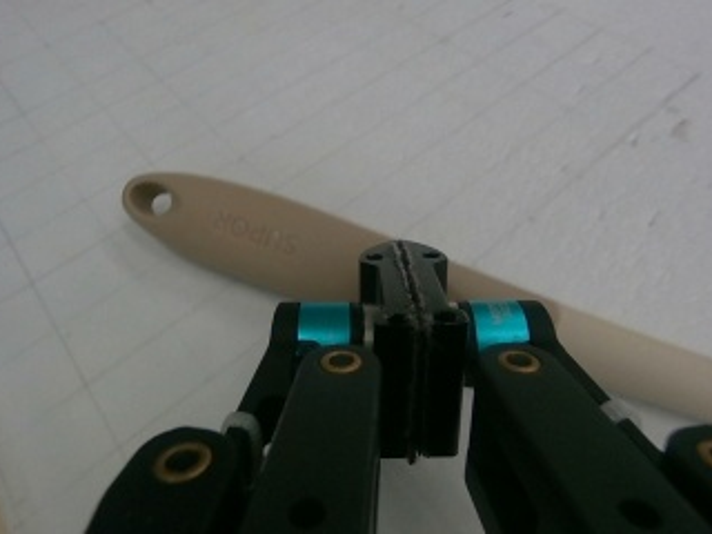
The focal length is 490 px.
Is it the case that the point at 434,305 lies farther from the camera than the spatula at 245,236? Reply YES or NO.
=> NO
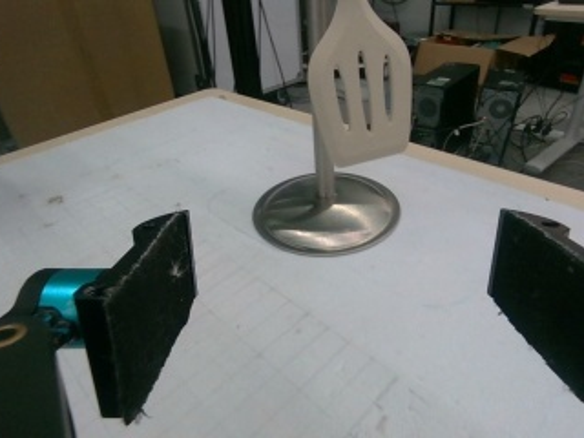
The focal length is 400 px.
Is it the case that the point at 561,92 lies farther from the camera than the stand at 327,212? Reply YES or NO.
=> YES
